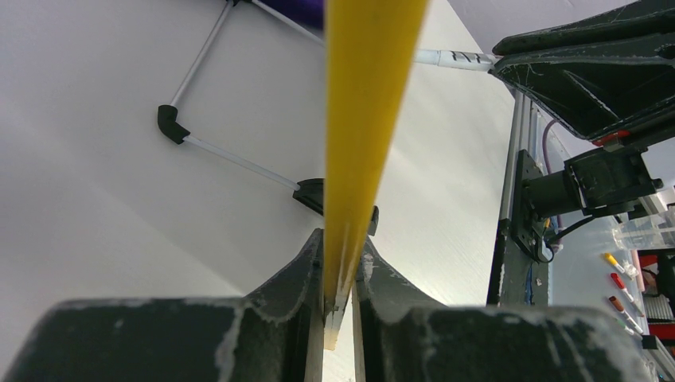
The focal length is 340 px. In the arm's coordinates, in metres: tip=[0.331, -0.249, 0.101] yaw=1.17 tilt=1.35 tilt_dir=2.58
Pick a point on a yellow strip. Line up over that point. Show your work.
Yellow strip: at (371, 25)
Where the gripper would land: (250, 270)
Gap right in the picture ≈ -0.065 m, after correcting for the viewing angle (in raw pixels, the point is right of the landing spot)
Gap up in the picture ≈ -0.010 m, after correcting for the viewing angle (in raw pixels, the point is above the landing spot)
Picture right, in the arm's axes = (cos(yaw), sin(yaw)) = (cos(1.17), sin(1.17)) = (0.390, 0.921)
Picture up, in the arm's axes = (-sin(yaw), cos(yaw)) = (-0.921, 0.390)
Move = gap right × picture right + gap up × picture up = -0.065 × (0.390, 0.921) + (-0.010) × (-0.921, 0.390) = (-0.016, -0.064) m
New position = tip + move = (0.331, -0.249) + (-0.016, -0.064) = (0.315, -0.313) m
Length of the move = √((-0.016)² + (-0.064)²) = 0.066 m
Lined up to begin with (within 0.02 m)? 0.066 ≥ 0.02, so no
